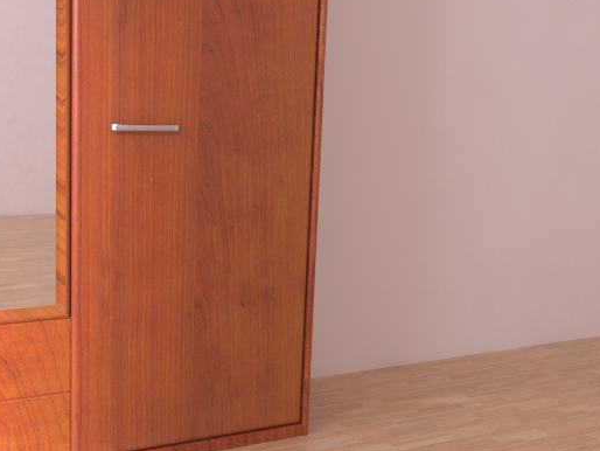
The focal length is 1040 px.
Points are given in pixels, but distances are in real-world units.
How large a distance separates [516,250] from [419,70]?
85 centimetres

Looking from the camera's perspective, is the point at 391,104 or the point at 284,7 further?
the point at 391,104

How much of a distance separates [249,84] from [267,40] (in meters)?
0.13

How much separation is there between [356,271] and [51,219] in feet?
4.42

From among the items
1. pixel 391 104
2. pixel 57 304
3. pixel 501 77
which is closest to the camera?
pixel 57 304

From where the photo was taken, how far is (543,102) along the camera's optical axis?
155 inches

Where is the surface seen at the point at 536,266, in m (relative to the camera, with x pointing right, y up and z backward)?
(0.94, -0.16, -4.07)

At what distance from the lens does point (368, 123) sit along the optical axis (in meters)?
3.55

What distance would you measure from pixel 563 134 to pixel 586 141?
136mm

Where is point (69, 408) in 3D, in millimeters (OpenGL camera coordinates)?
(-589, -468, -2667)

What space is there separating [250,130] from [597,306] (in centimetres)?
212

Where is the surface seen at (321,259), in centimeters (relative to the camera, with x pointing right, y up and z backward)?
(7, -12, -354)

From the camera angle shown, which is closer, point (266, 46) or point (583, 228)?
point (266, 46)

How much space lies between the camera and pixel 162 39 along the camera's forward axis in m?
2.63

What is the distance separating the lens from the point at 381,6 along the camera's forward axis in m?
3.49

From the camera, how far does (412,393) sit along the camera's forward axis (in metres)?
3.48

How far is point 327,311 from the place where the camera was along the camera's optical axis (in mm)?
3584

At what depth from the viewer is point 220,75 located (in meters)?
2.72

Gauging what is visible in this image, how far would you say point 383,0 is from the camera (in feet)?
11.5

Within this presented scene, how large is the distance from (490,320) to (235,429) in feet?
4.66

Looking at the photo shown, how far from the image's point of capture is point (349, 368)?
3.67 m

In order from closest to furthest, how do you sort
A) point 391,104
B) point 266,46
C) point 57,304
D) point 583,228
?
point 57,304
point 266,46
point 391,104
point 583,228
